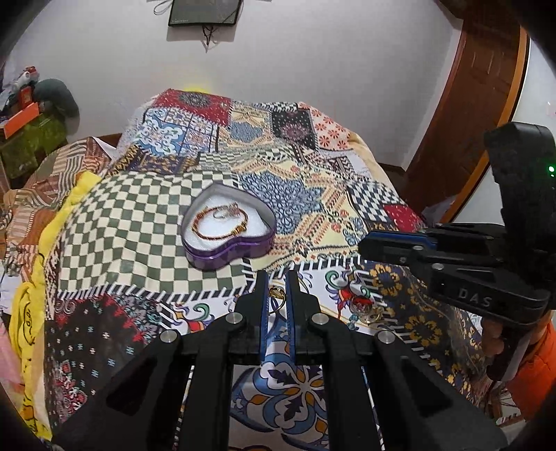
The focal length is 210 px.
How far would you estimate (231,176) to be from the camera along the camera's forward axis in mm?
299

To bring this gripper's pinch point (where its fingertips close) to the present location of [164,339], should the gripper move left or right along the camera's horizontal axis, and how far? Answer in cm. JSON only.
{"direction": "left", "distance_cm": 4.2}

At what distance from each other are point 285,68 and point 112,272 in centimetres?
145.1

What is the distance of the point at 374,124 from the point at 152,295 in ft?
6.445

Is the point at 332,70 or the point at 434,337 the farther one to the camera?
the point at 332,70

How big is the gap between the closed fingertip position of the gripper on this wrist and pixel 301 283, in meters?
0.062

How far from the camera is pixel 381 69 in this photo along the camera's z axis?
119.7 centimetres

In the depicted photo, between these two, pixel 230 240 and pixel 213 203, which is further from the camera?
pixel 213 203

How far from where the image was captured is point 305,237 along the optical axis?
229 millimetres

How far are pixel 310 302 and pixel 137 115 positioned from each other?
623 mm

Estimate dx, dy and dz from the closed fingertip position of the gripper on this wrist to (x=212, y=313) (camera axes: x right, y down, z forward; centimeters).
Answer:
(-5.7, 4.4, 3.9)

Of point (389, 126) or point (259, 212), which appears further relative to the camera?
point (389, 126)

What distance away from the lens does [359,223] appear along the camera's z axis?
0.909 feet

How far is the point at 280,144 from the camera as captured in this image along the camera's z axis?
45.5 cm

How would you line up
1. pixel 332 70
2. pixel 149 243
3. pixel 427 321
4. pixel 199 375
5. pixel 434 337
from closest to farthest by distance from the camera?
pixel 199 375
pixel 434 337
pixel 427 321
pixel 149 243
pixel 332 70

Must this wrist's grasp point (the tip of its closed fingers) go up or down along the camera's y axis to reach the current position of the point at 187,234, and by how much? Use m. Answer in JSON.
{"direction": "up", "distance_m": 0.024}

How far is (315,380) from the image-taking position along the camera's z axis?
4.52 inches

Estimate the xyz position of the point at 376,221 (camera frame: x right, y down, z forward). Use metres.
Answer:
(0.156, -0.003, 0.315)

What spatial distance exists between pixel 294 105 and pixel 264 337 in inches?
31.48

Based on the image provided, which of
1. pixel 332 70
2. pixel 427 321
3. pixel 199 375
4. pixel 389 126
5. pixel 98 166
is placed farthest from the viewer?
pixel 389 126

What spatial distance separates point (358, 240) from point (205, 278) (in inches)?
7.06

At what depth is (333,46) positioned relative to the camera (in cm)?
103.5

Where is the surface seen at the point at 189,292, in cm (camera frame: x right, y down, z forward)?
(-8.5, 6.6, 18.4)

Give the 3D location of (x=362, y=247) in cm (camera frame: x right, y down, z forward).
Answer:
(6.0, 1.7, 14.5)

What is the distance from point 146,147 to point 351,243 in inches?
16.43

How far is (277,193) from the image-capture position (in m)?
0.308

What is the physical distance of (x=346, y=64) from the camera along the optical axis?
1151mm
